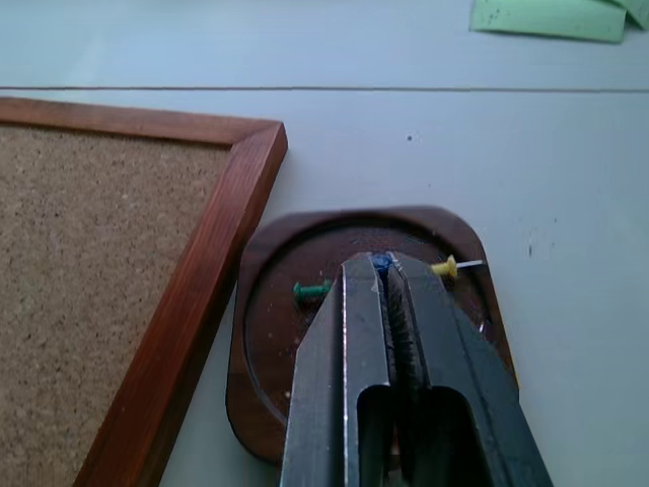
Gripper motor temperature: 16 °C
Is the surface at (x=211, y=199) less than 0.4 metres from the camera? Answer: Yes.
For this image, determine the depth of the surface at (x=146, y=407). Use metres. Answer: About 0.123 metres.
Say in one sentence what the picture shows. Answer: The picture shows a gripper over a dark wooden tray of pushpins, next to a framed cork board on a white surface.
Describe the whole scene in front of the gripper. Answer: A dark metal gripper reaches over a small reddish-brown wooden tray holding a few colourful pushpins. To the left is part of a wood-framed cork board, and pale green paper shows at the top right. Everything rests on a white surface with a thin dark line running across it.
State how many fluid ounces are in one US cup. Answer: One US cup holds 8 US fluid ounces.
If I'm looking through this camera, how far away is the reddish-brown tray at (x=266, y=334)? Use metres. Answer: The camera is 0.134 metres from the reddish-brown tray at (x=266, y=334).
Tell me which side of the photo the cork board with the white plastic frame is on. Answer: The cork board is on the left, but its frame is reddish-brown wood.
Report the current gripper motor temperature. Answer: 16 °C
